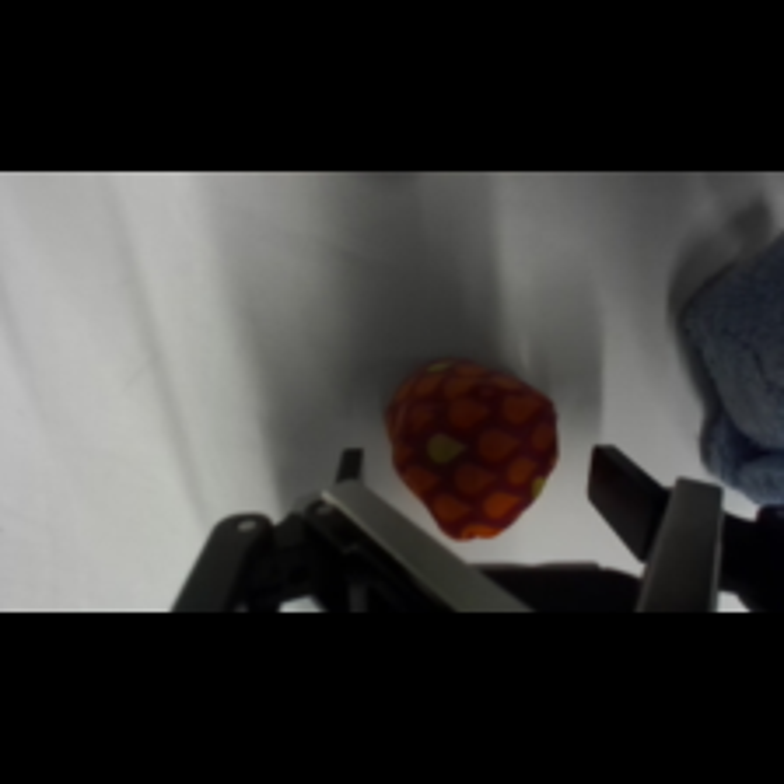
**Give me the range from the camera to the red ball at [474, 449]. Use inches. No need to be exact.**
It's about 6 in away.

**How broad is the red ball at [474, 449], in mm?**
Probably around 68 mm.

